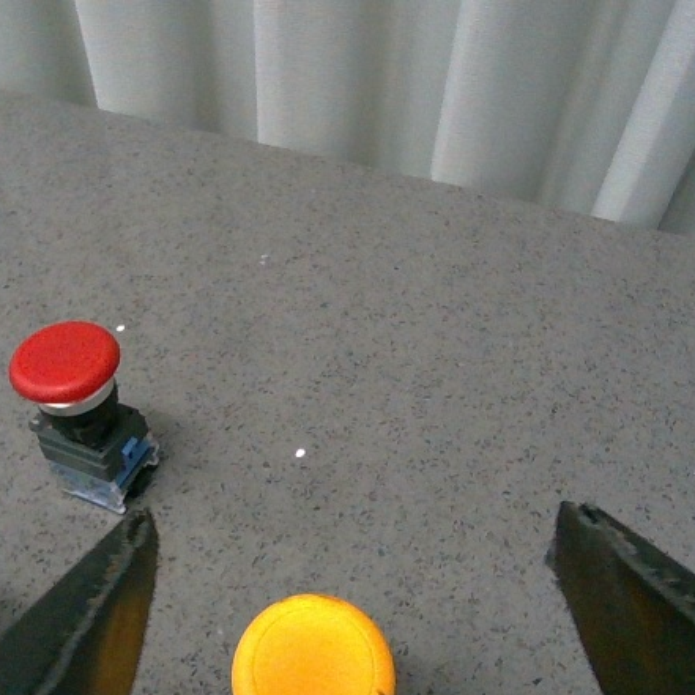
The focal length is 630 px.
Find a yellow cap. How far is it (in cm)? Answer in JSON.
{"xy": [312, 676], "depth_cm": 14.5}
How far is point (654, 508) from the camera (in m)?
0.27
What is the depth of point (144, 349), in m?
0.34
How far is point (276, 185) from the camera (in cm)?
45.0
